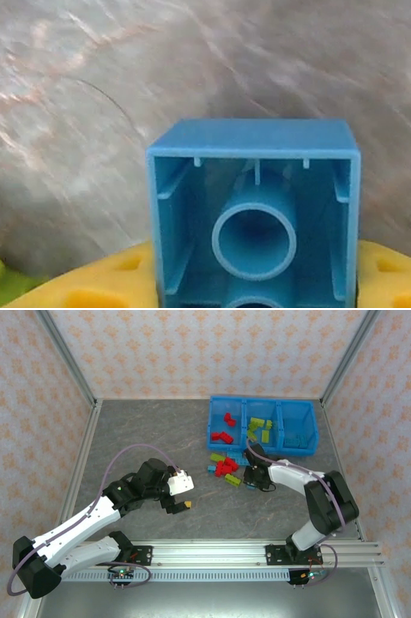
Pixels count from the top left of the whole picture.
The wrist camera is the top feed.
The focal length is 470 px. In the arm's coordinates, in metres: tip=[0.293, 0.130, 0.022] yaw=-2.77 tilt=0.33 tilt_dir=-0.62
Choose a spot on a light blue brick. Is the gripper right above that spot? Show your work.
Light blue brick: pixel (256, 226)
Going straight down, the gripper lands at: (266, 266)
Error right in the image ≈ 0.000 m
Error up in the image ≈ 0.013 m
Image right, in the arm's axes = (cos(yaw), sin(yaw)) = (cos(-2.77), sin(-2.77)) = (-0.932, -0.363)
Image up, in the arm's axes = (-sin(yaw), cos(yaw)) = (0.363, -0.932)
Move = error right × image right + error up × image up = 0.000 × (-0.932, -0.363) + 0.013 × (0.363, -0.932) = (0.005, -0.012) m
Goal = tip + move = (0.293, 0.130) + (0.005, -0.012) = (0.298, 0.118) m
Length of the move = √(0.005² + (-0.012)²) = 0.013 m
Lined up (within 0.02 m)? 0.013 < 0.02, so yes
